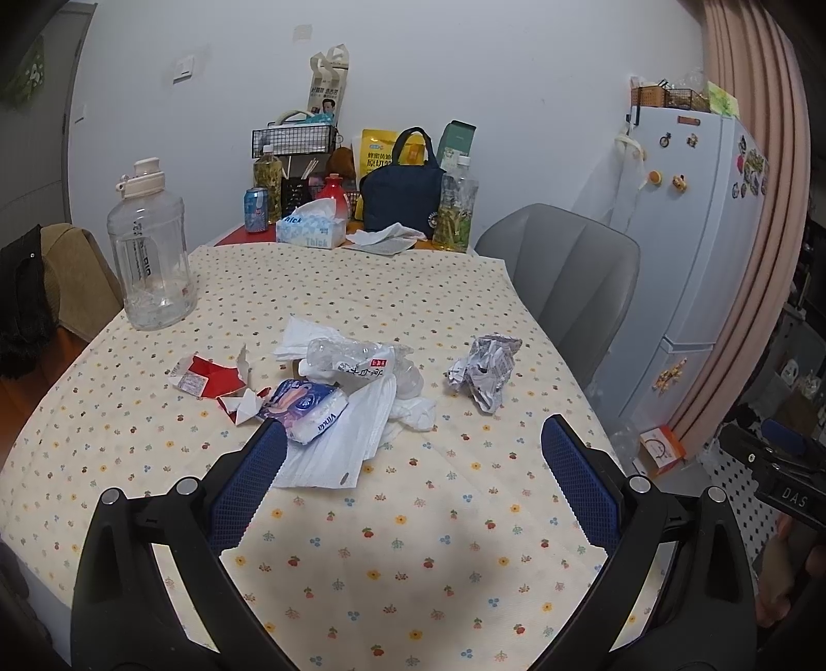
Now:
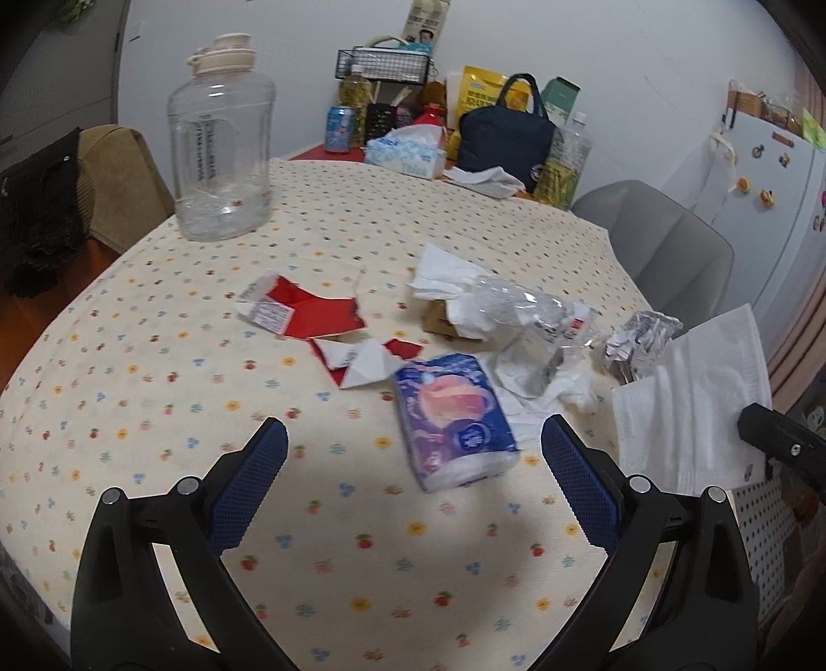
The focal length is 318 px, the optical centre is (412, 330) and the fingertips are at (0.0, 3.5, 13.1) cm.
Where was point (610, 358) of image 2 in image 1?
[452, 382]
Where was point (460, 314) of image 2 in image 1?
[304, 368]
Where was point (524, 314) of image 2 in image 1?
[335, 362]
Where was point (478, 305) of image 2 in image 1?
[309, 360]
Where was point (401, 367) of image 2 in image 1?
[260, 407]
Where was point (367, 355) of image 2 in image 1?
[247, 403]
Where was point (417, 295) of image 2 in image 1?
[280, 359]
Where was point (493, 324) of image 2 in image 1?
[328, 372]
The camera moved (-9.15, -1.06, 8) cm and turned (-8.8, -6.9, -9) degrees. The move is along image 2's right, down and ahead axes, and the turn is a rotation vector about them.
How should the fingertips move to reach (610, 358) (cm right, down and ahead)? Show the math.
Same point in image 1: (452, 382)
Lens distortion: too large to triangulate
Depth by eye ≈ 22.3 cm
Right of the camera ≈ 16.2 cm
Down from the camera ≈ 2.3 cm
Offset = (right, down, depth) − fingertips = (16.2, 2.3, 22.3) − (0.0, 3.5, 13.1) = (16.2, -1.2, 9.2) cm
Is that point where the fingertips would close? no
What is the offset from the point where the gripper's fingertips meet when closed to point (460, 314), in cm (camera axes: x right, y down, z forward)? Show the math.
Same point in image 1: (304, 368)
Lens distortion: small
With the camera's turn undone = (304, 368) rotated by (8.8, 6.9, 9) degrees = (345, 305)
Shift in x = 345 − 460 = -115 px
Pixels from centre = 345 − 412 = -67 px
Depth = (focal length × move right − pixels from centre × move ahead) / shift = (318 × (-9.15) − (-67) × 8) / (-115) = (-2909.7 − (-536)) / (-115) = -2373.7 / (-115) = 20.6 cm
Right of the camera = (x − centre x) × depth / focal length = (460 − 412) × 20.6 / 318 = 3.1 cm
Down from the camera = (y − centre y) × depth / focal length = (314 − 330) × 20.6 / 318 = -1.0 cm
Offset = (right, down, depth) − fingertips = (3.1, -1.0, 20.6) − (0.0, 3.5, 13.1) = (3.1, -4.5, 7.5) cm
Is that point where the fingertips would close? no
